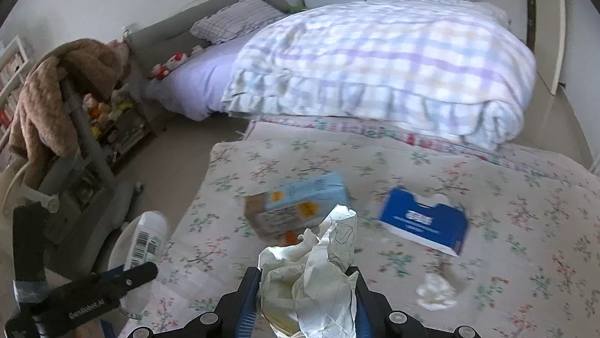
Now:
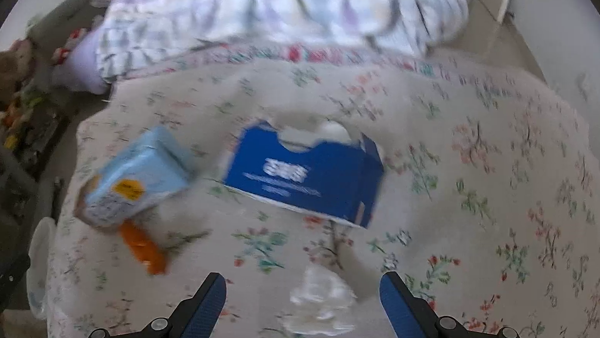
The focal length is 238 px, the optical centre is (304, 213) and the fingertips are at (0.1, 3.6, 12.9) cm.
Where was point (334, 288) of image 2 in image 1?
[443, 284]
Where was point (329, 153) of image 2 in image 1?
[444, 211]
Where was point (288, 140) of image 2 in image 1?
[417, 201]
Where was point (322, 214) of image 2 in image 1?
[439, 244]
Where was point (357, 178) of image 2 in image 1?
[458, 227]
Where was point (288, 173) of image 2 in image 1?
[421, 219]
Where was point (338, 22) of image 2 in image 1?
[446, 123]
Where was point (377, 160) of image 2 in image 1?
[465, 218]
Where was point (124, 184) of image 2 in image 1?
[306, 204]
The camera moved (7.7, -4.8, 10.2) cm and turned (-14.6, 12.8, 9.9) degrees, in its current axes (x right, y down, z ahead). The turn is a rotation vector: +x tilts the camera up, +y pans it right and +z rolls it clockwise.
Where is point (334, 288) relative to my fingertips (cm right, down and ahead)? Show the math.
In image 1: (443, 284)
Lens distortion: too large to triangulate
Depth by eye ≈ 13.2 cm
Right of the camera = (x − centre x) × depth / focal length = (334 − 304) × 13.2 / 238 = 1.7 cm
Down from the camera = (y − centre y) × depth / focal length = (288 − 213) × 13.2 / 238 = 4.2 cm
Offset = (right, down, depth) − fingertips = (1.7, 4.2, 13.2) − (0.1, 3.6, 12.9) = (1.6, 0.6, 0.3) cm
Between the fingers? yes
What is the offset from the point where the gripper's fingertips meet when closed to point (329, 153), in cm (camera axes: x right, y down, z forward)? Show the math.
In image 1: (444, 211)
Lens distortion: too large to triangulate
Depth by eye ≈ 14.8 cm
Right of the camera = (x − centre x) × depth / focal length = (329 − 304) × 14.8 / 238 = 1.6 cm
Down from the camera = (y − centre y) × depth / focal length = (153 − 213) × 14.8 / 238 = -3.7 cm
Offset = (right, down, depth) − fingertips = (1.6, -3.7, 14.8) − (0.1, 3.6, 12.9) = (1.5, -7.3, 1.9) cm
Between the fingers? no
